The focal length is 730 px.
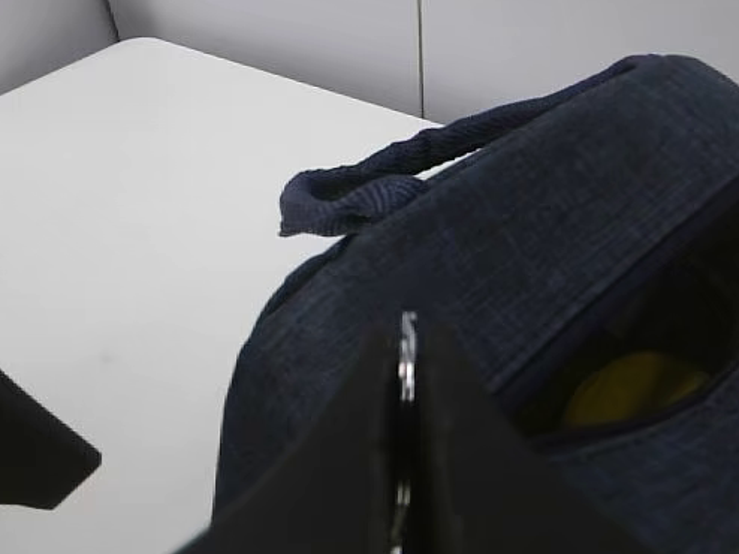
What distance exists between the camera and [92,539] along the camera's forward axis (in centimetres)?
34.3

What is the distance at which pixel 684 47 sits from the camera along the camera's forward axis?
482 millimetres

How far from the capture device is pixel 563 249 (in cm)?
18.6

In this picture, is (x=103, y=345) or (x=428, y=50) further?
(x=428, y=50)

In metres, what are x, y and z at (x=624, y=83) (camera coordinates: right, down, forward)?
(0.075, -0.057, 0.210)

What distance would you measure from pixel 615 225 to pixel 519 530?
0.136 meters

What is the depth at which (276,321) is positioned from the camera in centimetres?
20.1

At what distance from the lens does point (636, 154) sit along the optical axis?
0.650 ft

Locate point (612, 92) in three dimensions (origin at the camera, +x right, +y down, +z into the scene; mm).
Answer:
(71, -54, 208)

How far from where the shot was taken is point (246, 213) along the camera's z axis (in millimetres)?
517

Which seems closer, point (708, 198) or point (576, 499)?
point (576, 499)

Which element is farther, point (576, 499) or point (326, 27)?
point (326, 27)

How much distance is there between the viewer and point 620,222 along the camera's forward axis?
0.189m

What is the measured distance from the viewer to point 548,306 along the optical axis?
0.178 m

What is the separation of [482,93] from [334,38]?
16.3 cm

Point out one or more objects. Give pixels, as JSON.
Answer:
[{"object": "lemon", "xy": [630, 385]}]

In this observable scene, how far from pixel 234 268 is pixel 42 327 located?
0.373ft

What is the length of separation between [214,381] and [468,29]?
0.354 metres
